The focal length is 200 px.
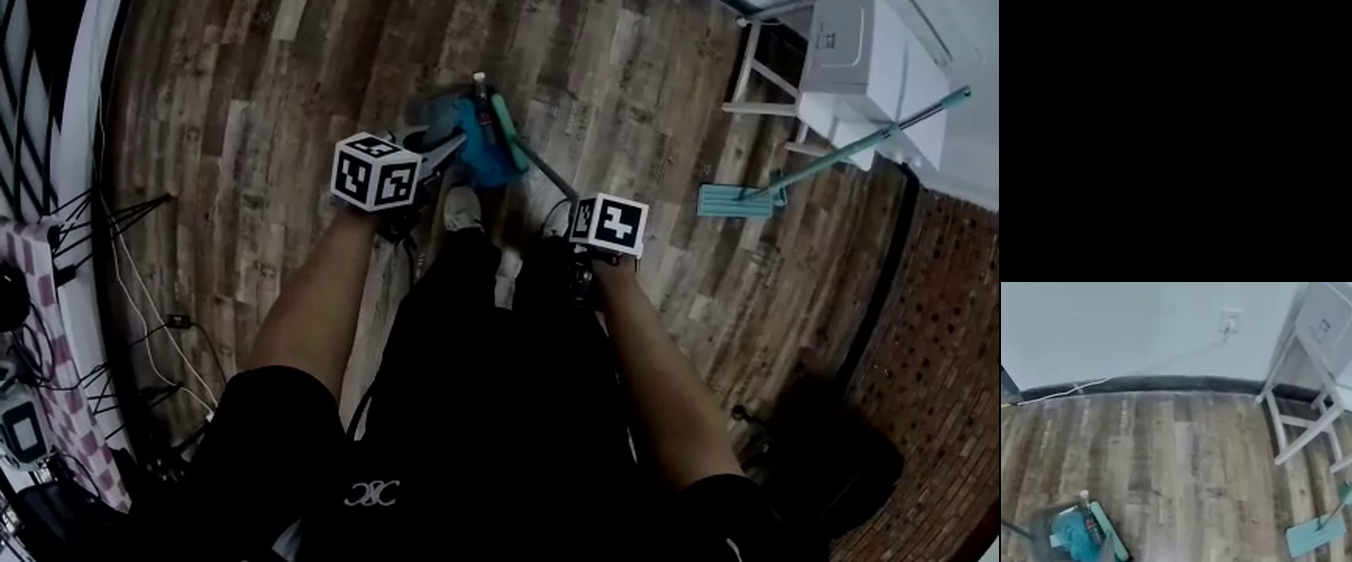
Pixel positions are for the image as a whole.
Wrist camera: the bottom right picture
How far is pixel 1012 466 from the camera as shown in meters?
0.718

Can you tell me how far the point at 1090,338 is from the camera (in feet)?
2.618

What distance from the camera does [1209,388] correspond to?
1087 millimetres

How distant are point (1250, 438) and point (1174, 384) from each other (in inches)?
17.58

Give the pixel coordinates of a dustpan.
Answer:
(1044, 541)

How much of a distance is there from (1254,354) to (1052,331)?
0.865m

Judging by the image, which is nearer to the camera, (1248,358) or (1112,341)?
(1112,341)

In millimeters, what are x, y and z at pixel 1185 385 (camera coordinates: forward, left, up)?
(1067, -48, 184)

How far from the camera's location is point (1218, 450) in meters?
0.898

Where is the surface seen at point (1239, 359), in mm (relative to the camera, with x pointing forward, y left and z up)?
(967, -288, 286)

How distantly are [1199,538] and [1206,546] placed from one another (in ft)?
0.135

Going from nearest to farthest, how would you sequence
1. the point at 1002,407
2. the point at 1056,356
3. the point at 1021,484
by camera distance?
1. the point at 1021,484
2. the point at 1056,356
3. the point at 1002,407

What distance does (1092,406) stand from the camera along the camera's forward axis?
98.0 cm

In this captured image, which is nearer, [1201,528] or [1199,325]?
[1201,528]

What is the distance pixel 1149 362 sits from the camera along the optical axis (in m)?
0.937

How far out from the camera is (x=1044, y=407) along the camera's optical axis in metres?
0.956

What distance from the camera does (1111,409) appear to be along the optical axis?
0.977m

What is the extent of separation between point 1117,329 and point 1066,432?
1.711 feet
